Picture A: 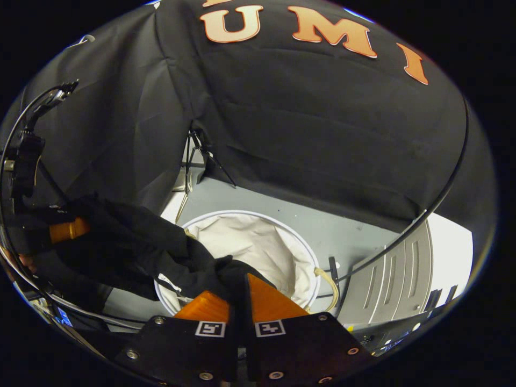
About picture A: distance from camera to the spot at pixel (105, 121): 0.518m
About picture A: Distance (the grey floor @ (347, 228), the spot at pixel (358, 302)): 0.514m
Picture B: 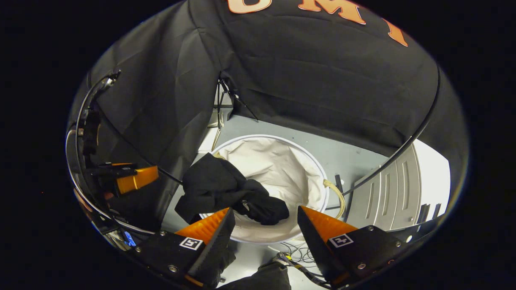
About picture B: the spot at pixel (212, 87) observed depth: 0.889m
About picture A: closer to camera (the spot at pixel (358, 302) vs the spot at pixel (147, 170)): the spot at pixel (358, 302)
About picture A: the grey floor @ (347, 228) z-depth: 0.922m
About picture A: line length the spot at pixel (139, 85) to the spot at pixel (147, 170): 0.563m
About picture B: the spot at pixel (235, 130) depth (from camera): 1.131m
